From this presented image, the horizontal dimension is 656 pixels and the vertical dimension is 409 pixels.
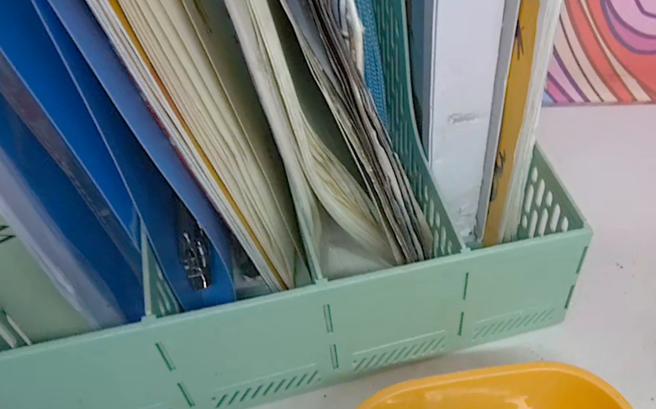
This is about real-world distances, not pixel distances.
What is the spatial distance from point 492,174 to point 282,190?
13.8cm

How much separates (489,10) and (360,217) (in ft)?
0.436

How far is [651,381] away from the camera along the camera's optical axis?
1.095 ft

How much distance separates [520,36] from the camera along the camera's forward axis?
0.314 metres

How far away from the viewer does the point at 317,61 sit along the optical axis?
0.279 metres

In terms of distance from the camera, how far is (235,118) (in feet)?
1.056

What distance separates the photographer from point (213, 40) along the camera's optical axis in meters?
0.300

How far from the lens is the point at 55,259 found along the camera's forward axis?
0.305m

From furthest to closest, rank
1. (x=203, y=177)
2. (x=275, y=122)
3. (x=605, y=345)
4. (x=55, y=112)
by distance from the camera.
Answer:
(x=605, y=345), (x=203, y=177), (x=275, y=122), (x=55, y=112)

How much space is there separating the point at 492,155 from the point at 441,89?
6.3cm

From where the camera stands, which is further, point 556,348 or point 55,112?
point 556,348

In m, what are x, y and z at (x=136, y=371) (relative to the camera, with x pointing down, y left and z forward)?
(0.080, 0.091, 0.314)

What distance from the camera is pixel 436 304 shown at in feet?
1.080

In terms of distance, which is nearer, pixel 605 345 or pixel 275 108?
pixel 275 108

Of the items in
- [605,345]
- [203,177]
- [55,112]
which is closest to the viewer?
[55,112]

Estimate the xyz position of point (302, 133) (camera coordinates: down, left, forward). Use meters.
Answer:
(-0.033, 0.010, 0.322)

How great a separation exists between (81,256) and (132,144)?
5.6cm

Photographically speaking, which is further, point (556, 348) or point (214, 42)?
point (556, 348)

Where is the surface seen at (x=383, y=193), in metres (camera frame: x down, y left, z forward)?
(-0.006, -0.033, 0.335)

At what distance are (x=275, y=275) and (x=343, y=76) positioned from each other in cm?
14.9

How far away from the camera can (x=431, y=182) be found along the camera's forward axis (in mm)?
355

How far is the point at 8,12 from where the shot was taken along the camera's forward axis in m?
0.257

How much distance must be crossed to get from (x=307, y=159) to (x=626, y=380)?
0.806 feet
